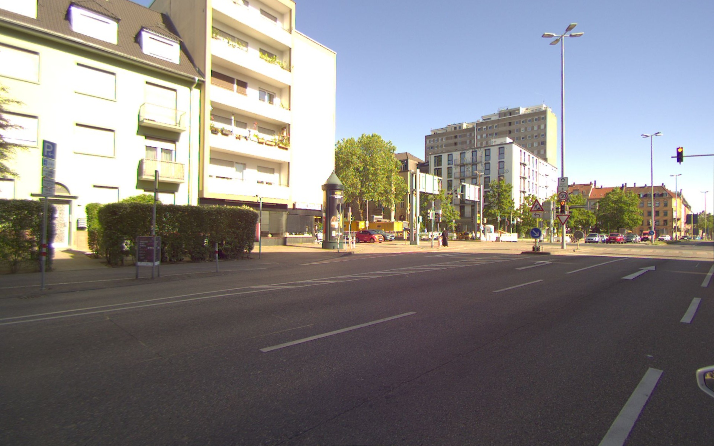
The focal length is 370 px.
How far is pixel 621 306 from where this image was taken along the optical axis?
22.4 ft

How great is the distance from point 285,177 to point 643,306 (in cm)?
2437

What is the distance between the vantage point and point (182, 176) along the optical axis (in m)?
22.2

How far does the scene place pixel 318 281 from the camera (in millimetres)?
9071

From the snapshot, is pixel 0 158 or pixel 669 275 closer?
pixel 669 275

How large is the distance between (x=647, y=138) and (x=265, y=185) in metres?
51.6

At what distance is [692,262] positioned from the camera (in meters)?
14.6

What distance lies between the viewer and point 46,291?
8.49m

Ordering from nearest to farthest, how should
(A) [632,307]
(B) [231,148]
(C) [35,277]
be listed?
(A) [632,307] → (C) [35,277] → (B) [231,148]

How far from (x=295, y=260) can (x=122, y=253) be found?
677cm

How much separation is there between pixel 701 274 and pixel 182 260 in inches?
723

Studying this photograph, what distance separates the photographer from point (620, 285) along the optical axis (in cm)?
897

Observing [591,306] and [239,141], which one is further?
[239,141]

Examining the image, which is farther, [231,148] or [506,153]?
[506,153]

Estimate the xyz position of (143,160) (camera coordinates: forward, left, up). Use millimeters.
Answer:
(20220, 11926, 3450)

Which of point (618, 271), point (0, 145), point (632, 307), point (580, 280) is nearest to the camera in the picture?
point (632, 307)

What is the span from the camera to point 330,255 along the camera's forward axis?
62.6ft

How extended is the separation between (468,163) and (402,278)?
7263cm

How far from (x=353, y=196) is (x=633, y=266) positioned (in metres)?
66.5

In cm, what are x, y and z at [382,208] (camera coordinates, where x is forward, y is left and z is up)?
(7511, -463, 338)

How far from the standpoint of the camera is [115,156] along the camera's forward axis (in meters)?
19.9

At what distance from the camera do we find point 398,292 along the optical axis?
26.0 feet

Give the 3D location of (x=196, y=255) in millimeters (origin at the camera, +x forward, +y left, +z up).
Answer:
(16105, 7175, -1269)
